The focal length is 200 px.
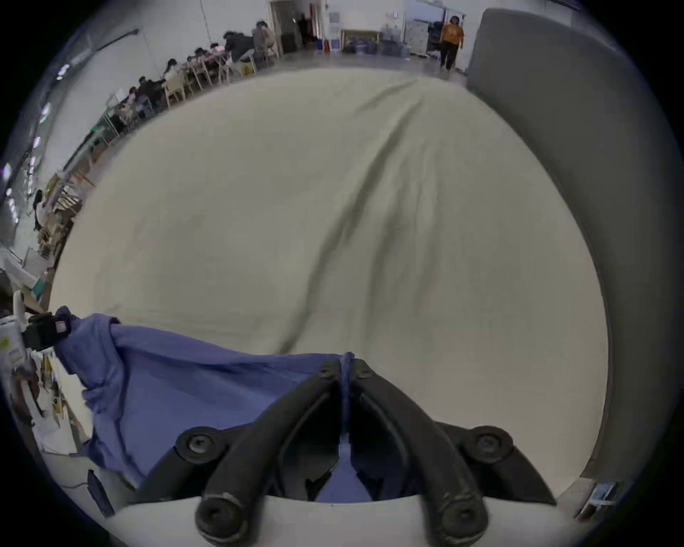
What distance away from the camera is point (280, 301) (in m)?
0.20

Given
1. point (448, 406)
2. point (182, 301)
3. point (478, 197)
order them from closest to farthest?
point (448, 406) < point (182, 301) < point (478, 197)

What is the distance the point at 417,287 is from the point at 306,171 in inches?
8.71

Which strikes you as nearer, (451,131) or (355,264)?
(355,264)

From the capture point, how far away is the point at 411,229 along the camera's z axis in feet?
0.75

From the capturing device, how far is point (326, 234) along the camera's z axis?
227mm

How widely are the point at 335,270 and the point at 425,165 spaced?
22.7 centimetres

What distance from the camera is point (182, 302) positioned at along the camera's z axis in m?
0.20

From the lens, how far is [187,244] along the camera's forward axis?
0.23 metres

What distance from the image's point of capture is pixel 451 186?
259 millimetres

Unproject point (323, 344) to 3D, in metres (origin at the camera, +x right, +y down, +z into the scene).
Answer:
(-0.018, 0.067, 0.183)

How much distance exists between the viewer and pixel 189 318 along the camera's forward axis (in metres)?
0.19

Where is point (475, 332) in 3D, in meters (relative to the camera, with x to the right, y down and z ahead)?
(0.143, 0.063, 0.181)

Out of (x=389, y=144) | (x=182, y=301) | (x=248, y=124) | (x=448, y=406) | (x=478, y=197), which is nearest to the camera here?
(x=448, y=406)

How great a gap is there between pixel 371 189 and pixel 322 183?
0.07 meters

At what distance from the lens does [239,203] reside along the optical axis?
253 mm

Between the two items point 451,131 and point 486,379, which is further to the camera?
point 451,131

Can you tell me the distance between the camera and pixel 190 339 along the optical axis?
19.0 centimetres

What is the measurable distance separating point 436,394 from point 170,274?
356 millimetres

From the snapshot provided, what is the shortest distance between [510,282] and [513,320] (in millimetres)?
49

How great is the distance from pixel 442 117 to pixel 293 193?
1.412ft

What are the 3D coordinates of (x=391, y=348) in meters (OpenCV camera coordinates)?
(0.047, 0.071, 0.180)

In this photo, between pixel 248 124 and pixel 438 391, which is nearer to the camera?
pixel 438 391
